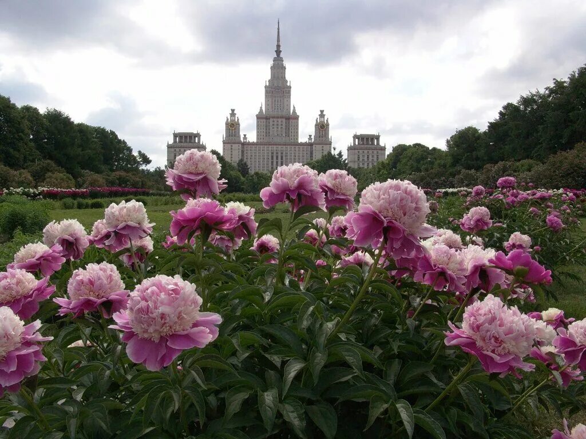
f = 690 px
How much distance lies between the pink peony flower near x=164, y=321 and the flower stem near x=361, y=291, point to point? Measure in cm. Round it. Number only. 30
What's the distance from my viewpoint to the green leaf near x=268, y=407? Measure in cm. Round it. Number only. 105
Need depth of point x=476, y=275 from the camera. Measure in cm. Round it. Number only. 108
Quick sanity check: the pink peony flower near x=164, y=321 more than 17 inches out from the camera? Yes.
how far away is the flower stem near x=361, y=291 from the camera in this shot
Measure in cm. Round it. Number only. 107
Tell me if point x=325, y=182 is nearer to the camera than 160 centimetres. Yes.
